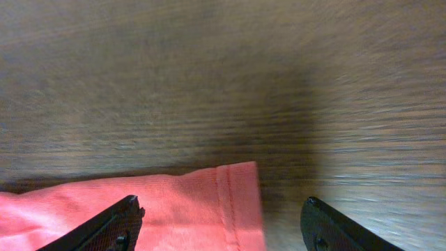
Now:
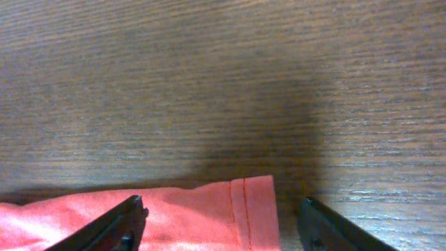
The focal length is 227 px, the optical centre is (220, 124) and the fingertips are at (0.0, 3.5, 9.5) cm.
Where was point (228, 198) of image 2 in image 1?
[213, 183]
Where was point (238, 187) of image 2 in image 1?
[223, 173]
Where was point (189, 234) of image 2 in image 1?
[178, 218]
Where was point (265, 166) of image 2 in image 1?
[250, 153]
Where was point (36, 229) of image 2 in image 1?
[34, 216]
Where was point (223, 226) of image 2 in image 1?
[209, 209]
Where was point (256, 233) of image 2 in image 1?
[239, 215]
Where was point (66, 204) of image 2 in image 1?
[62, 192]
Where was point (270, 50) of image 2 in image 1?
[261, 44]
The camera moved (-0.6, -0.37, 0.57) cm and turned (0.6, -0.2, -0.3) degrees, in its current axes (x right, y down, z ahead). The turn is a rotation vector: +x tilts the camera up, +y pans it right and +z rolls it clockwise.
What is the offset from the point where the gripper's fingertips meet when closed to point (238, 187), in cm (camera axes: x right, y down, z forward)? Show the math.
Match in image 1: (223, 173)
Lens distortion: small
With the camera's turn undone = (223, 173) rotated by (-0.6, 0.2, 0.3) degrees = (224, 176)
Shift in x = 224 - 238 = -14 px
Pixels from centre = 224 - 220 = 4 px
Depth = (focal length * move right - pixels from centre * move ahead) / shift = (227 * (-0.6) - 4 * 0.57) / (-14) = (-136.2 - 2.28) / (-14) = -138.48 / (-14) = 9.9 cm
Right of the camera = (x - centre x) * depth / focal length = (238 - 220) * 9.9 / 227 = 0.8 cm
Down from the camera = (y - centre y) * depth / focal length = (187 - 124) * 9.9 / 227 = 2.7 cm
From the fingertips = (right, down, depth) - fingertips = (0.8, 2.7, 9.9) - (0.0, 3.5, 9.5) = (0.8, -0.8, 0.4) cm
Would the fingertips close on that exact spot? maybe
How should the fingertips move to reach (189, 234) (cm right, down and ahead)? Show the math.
Match in image 1: (178, 218)
Lens distortion: small, but there's too little parallax to triangulate reliably
Depth ~ 10.6 cm
Right of the camera = (x - centre x) * depth / focal length = (189 - 220) * 10.6 / 227 = -1.4 cm
Down from the camera = (y - centre y) * depth / focal length = (234 - 124) * 10.6 / 227 = 5.1 cm
From the fingertips = (right, down, depth) - fingertips = (-1.4, 5.1, 10.6) - (0.0, 3.5, 9.5) = (-1.4, 1.6, 1.1) cm
Would the fingertips close on that exact spot? no
